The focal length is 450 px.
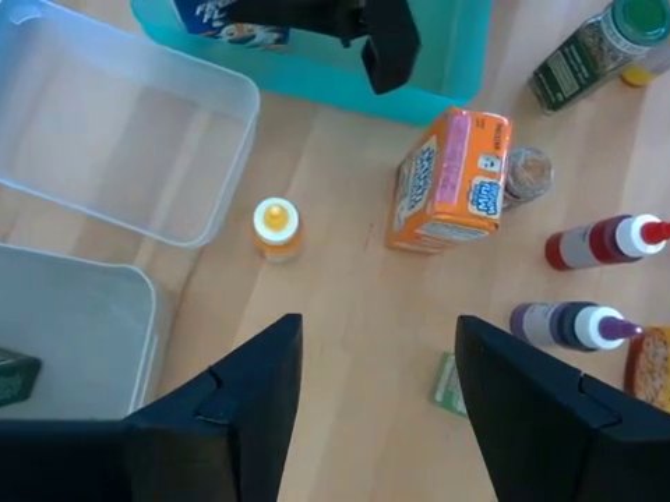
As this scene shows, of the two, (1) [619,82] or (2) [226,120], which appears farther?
(1) [619,82]

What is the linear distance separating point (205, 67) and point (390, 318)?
23.4 centimetres

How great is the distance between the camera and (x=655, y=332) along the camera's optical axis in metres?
0.366

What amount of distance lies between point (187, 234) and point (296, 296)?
0.099 metres

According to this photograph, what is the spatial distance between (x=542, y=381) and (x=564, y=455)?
0.011 m

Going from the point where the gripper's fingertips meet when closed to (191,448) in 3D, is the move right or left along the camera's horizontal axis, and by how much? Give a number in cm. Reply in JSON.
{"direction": "left", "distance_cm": 2.5}

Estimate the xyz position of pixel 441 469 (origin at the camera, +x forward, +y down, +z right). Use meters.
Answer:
(0.357, 0.174, 0.085)

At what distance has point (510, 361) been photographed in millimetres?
79

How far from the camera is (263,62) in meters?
0.337

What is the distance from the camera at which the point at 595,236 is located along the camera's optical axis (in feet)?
1.079

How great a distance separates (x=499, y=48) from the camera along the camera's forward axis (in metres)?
0.411

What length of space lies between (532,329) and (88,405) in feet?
1.112

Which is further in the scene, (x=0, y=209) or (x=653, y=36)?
(x=0, y=209)

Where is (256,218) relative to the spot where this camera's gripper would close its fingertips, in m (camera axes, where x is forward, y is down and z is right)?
(0.162, -0.040, -0.058)

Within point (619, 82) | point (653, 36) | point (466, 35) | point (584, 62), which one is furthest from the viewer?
point (619, 82)

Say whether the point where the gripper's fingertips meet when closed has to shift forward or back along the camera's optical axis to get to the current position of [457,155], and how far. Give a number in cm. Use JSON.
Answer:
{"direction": "forward", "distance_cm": 14.9}

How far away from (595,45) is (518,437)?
34.8 centimetres

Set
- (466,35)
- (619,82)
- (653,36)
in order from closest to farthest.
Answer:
(653,36)
(466,35)
(619,82)

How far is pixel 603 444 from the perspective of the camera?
0.055 meters

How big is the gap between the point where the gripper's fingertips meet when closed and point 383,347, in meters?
0.263

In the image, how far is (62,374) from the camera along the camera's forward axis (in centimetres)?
33.2

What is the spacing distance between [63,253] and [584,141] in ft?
1.482

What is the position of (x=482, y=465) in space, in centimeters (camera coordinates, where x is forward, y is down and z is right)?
(36.1, 17.3, 11.9)

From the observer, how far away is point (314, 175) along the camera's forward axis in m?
0.377

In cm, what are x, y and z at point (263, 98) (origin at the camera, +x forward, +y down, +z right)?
(38.1, -12.8, -6.1)

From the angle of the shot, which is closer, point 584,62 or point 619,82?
point 584,62

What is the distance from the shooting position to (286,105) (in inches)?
15.04
